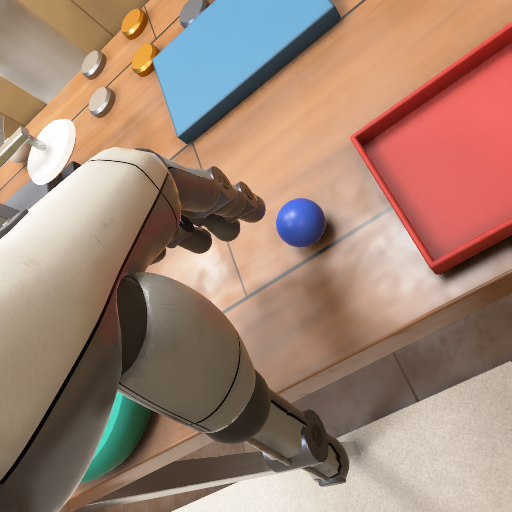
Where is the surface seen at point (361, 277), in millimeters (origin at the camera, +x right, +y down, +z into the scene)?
(56, 11, 236)

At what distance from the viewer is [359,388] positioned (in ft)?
3.338

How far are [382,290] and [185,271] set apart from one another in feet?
0.452

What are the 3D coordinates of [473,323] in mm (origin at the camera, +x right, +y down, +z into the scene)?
(452, 140, 929)

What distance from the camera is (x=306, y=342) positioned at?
0.242 metres

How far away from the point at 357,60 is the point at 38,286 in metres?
0.258

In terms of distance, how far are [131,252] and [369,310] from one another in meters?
0.154

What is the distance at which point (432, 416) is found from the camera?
90.0 cm

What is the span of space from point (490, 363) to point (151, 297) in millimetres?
955

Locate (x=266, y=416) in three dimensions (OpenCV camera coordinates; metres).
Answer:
(0.003, 0.045, 0.125)

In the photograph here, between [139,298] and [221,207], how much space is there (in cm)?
9.4

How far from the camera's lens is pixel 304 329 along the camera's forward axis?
0.245 metres

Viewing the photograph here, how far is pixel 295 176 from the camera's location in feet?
0.914

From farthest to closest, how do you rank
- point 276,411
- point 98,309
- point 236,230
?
point 236,230 > point 276,411 > point 98,309

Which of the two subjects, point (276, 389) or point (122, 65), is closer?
point (276, 389)

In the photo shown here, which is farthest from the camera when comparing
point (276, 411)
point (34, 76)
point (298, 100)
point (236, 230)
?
point (34, 76)

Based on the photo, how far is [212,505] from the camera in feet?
3.635

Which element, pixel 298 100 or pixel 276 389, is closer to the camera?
pixel 276 389

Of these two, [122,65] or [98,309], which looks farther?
[122,65]

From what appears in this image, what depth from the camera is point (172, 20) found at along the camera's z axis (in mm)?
407

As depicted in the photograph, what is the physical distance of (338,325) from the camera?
235 millimetres

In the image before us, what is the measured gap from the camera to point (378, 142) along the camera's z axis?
0.250 meters

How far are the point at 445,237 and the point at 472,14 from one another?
0.130 m
